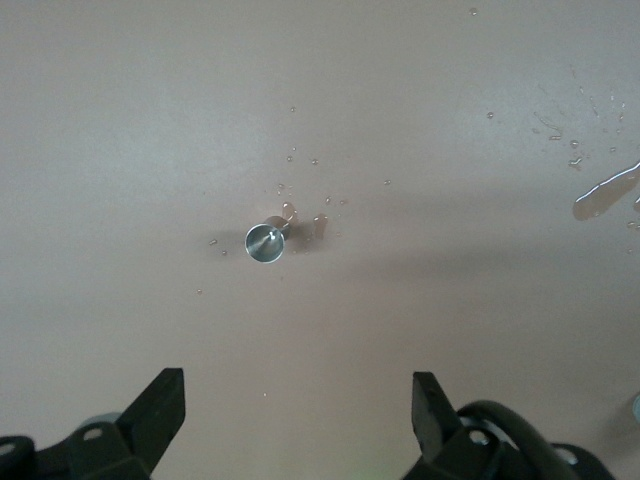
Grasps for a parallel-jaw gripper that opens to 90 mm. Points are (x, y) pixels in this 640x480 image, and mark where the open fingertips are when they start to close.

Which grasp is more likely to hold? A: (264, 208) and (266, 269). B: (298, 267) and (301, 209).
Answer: A

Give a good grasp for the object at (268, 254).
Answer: [[245, 223], [289, 254]]

